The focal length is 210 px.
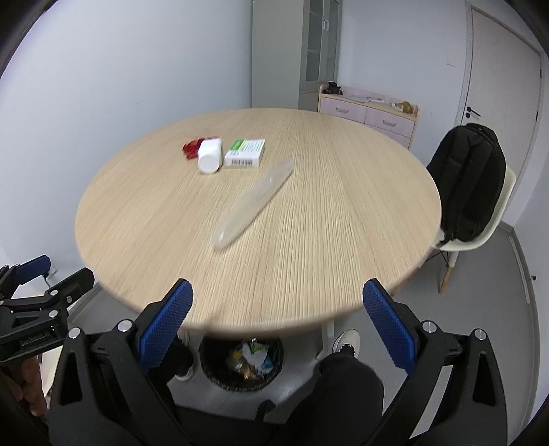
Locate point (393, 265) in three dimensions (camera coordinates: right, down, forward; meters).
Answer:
(0.123, 0.045, 0.203)

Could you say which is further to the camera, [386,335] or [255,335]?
[255,335]

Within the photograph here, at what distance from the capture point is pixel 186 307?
0.104 m

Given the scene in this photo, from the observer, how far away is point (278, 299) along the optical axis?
0.176m

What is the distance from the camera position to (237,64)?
1.140 m

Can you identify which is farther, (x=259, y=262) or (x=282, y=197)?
(x=282, y=197)

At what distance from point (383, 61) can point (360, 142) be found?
166.9cm

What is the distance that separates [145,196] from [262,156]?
0.230 metres

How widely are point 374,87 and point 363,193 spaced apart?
1.869m

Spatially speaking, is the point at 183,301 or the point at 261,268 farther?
the point at 261,268

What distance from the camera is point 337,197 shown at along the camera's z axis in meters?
0.295

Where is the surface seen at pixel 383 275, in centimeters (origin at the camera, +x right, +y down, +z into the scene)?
(10.6, 5.2, 19.4)

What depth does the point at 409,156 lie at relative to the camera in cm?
45.5

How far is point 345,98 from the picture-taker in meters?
1.390

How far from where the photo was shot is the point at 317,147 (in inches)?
17.30

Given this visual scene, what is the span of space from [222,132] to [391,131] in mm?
1357

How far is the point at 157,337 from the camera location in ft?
0.230

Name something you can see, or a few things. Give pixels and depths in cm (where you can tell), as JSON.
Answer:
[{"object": "pink drawer cabinet", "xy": [369, 113], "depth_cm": 133.9}, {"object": "black backpack", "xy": [468, 185]}, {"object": "red crumpled wrapper", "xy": [190, 146], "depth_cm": 40.1}, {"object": "long clear plastic sleeve", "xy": [256, 199]}, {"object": "black-lined trash bin", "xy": [242, 360], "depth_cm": 66.9}, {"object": "round wooden table", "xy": [309, 240], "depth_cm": 23.1}]
